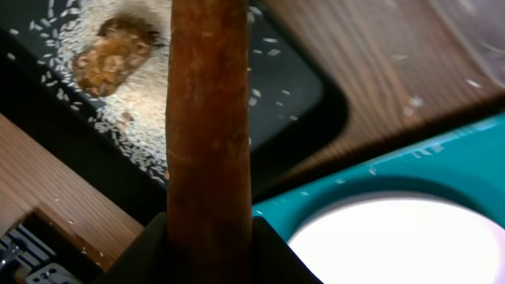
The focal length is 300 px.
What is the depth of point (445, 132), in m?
0.213
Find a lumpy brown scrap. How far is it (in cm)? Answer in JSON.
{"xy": [118, 54], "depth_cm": 20.0}
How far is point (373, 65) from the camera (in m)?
0.201
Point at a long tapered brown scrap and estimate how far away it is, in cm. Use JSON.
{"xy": [208, 210], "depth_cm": 7.4}
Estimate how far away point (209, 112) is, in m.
0.076
